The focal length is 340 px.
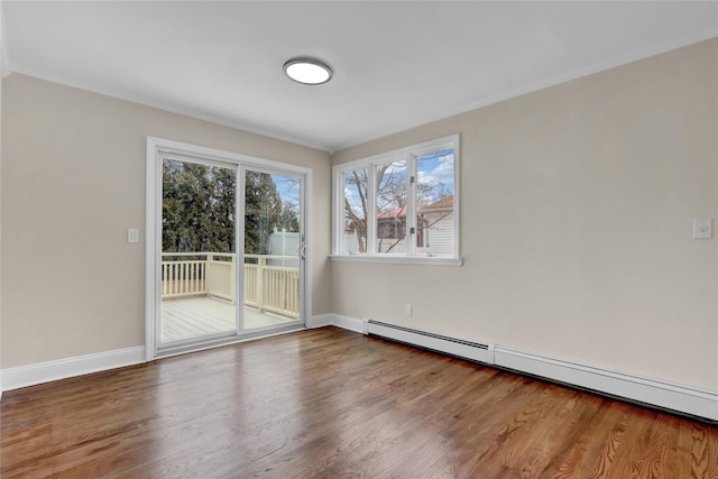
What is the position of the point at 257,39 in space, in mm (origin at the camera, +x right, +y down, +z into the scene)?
(-672, -1322, 2283)

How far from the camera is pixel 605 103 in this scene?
2574 mm

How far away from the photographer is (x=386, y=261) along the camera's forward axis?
407 cm

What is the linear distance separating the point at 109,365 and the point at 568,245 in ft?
13.1

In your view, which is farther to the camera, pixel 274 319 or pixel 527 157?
pixel 274 319

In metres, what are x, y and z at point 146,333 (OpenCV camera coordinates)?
(-1.99, 0.88, 3.23)

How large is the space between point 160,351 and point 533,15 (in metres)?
4.07

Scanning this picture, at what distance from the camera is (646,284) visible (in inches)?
94.0

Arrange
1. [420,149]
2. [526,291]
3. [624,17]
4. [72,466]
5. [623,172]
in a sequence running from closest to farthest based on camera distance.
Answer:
[72,466]
[624,17]
[623,172]
[526,291]
[420,149]

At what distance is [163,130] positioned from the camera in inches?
132

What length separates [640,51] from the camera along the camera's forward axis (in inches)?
94.0

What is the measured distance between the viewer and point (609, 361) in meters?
2.54

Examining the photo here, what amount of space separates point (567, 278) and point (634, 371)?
75cm

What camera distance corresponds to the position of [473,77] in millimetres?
2805

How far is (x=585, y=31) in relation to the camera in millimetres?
2193

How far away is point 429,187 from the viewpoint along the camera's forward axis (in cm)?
377

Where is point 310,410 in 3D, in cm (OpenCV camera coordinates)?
(-32, 113, 229)

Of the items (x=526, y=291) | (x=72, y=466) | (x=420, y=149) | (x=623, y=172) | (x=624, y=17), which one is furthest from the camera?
(x=420, y=149)

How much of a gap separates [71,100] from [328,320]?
11.7ft

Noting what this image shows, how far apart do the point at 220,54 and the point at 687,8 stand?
9.51ft

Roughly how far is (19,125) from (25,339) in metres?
1.65

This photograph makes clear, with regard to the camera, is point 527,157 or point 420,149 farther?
point 420,149

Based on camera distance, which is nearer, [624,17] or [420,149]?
[624,17]
